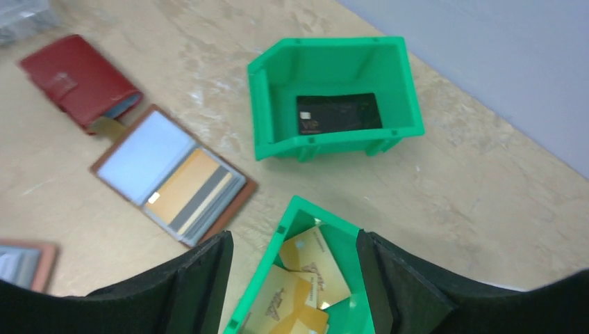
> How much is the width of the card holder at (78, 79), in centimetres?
That'd be about 7.5cm.
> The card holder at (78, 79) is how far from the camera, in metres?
It's roughly 0.330m from the lens.
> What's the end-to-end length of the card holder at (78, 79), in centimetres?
It's about 10.7cm long.
